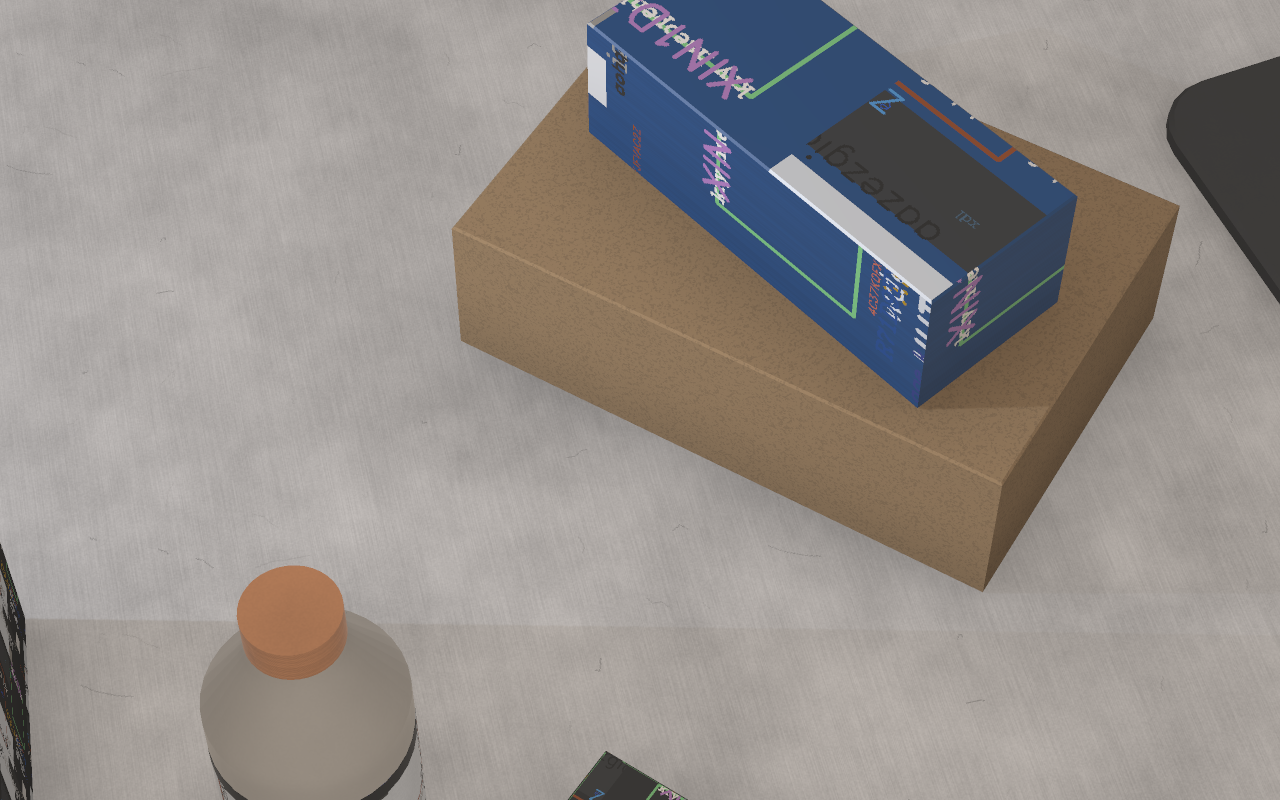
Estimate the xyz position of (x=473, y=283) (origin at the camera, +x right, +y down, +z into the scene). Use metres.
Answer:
(-0.060, -0.042, 0.999)

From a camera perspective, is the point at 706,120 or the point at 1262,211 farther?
the point at 1262,211

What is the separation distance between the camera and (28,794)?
2.978 ft

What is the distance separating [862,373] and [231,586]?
23.1 centimetres

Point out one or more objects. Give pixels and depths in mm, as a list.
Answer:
- box (834, 177): 919 mm

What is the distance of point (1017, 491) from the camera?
37.15 inches

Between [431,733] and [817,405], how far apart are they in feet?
0.557

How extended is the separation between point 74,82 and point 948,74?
0.349m

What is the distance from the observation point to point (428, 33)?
1128 millimetres

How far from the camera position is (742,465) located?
990 mm

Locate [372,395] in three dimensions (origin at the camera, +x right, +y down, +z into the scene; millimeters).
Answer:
(-98, -2, 1018)

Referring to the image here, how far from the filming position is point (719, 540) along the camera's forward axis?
98.0 cm

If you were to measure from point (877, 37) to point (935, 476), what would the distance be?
0.260 meters

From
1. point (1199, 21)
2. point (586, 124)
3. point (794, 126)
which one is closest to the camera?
point (794, 126)

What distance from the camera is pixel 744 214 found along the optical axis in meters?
0.951

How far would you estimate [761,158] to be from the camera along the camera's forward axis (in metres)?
0.924

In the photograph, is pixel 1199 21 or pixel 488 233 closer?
pixel 488 233

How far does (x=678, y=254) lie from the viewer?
3.193 feet
